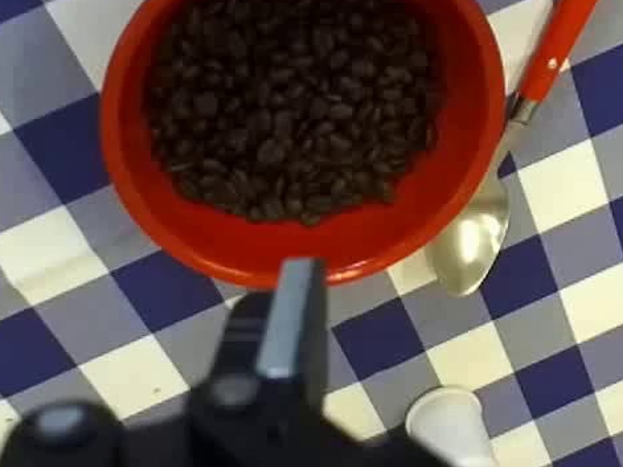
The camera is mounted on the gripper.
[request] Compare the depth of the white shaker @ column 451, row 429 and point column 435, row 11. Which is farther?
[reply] The white shaker @ column 451, row 429 is farther.
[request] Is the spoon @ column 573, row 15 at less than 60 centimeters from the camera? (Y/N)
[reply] Y
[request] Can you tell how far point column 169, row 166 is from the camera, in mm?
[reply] Somewhere near 426 millimeters.
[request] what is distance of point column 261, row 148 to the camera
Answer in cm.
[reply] 42.7 centimeters or so.
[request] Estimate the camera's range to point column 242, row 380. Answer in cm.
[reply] It's about 11.7 centimeters away.
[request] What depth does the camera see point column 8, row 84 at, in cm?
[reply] Depth: 42.6 centimeters.
